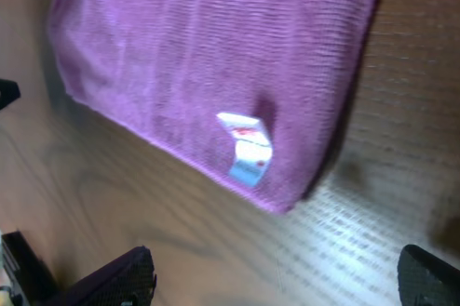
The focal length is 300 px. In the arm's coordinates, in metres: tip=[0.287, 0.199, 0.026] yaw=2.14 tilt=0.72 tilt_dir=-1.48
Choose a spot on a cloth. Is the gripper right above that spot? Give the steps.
Cloth: at (172, 58)
Going straight down, the gripper lands at: (330, 234)
Error right in the image ~ -0.097 m
Error up in the image ~ 0.082 m
Image right, in the arm's axes = (cos(yaw), sin(yaw)) = (cos(2.14), sin(2.14)) = (-0.539, 0.842)
Image up, in the arm's axes = (-sin(yaw), cos(yaw)) = (-0.842, -0.539)
Move = error right * image right + error up * image up = -0.097 * (-0.539, 0.842) + 0.082 * (-0.842, -0.539) = (-0.017, -0.126) m
New position = tip + move = (0.287, 0.199) + (-0.017, -0.126) = (0.270, 0.073) m
Length of the move = sqrt((-0.017)**2 + (-0.126)**2) = 0.127 m
Lined up (within 0.02 m)? 0.127 >= 0.02, so no
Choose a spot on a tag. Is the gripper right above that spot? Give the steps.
Tag: at (244, 127)
Going straight down, the gripper lands at: (330, 234)
Error right in the image ~ -0.037 m
Error up in the image ~ 0.044 m
Image right, in the arm's axes = (cos(yaw), sin(yaw)) = (cos(2.14), sin(2.14)) = (-0.539, 0.842)
Image up, in the arm's axes = (-sin(yaw), cos(yaw)) = (-0.842, -0.539)
Move = error right * image right + error up * image up = -0.037 * (-0.539, 0.842) + 0.044 * (-0.842, -0.539) = (-0.017, -0.055) m
New position = tip + move = (0.287, 0.199) + (-0.017, -0.055) = (0.270, 0.144) m
Length of the move = sqrt((-0.017)**2 + (-0.055)**2) = 0.058 m
Lined up (within 0.02 m)? 0.058 >= 0.02, so no
